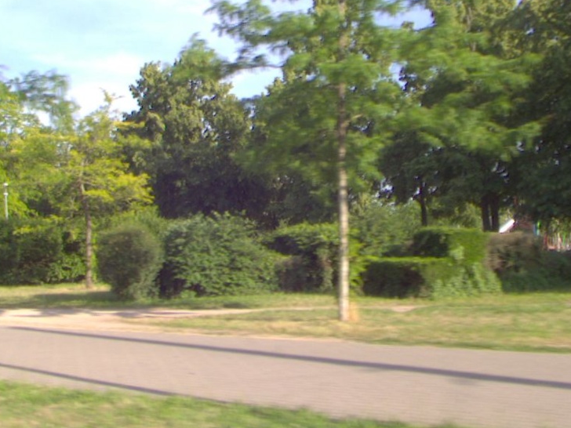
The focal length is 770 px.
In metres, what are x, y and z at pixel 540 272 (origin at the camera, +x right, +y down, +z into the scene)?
(6.77, 1.54, 21.18)

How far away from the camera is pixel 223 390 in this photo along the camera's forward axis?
7571 millimetres

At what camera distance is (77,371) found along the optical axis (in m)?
8.79

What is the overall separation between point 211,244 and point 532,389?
1382 centimetres

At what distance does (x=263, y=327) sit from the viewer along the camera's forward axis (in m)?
12.7

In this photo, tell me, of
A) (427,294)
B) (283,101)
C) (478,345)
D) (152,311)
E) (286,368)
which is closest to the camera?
(286,368)

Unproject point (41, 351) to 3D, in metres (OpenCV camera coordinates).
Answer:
(-3.42, 1.84, 10.44)

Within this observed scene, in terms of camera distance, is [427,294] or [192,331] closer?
[192,331]

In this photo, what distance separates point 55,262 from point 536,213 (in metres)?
18.2

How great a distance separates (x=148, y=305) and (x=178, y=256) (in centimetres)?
219

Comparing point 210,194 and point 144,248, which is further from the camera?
point 210,194

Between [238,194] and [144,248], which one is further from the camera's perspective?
[238,194]

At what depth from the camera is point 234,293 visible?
68.3ft

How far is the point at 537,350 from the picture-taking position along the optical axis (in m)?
9.79

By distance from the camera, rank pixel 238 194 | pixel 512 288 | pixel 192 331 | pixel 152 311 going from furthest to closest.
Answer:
1. pixel 238 194
2. pixel 512 288
3. pixel 152 311
4. pixel 192 331

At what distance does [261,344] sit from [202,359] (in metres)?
1.39

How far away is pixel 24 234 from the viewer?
98.2 ft

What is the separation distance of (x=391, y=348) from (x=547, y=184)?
18.1 metres

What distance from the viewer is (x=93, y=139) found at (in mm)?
26659

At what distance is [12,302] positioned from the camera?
68.1 feet

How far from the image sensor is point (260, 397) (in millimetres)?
7205

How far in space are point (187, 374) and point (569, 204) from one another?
20527mm

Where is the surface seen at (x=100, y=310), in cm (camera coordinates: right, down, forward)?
(-441, 219, 1788)
